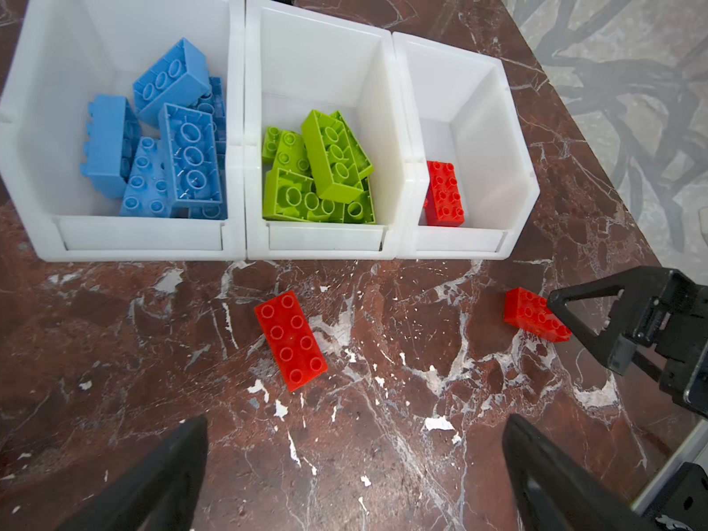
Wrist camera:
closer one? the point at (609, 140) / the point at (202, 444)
The point at (202, 444)
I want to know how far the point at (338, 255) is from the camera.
Approximately 23.7 centimetres
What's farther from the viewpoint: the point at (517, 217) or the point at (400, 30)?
The point at (400, 30)
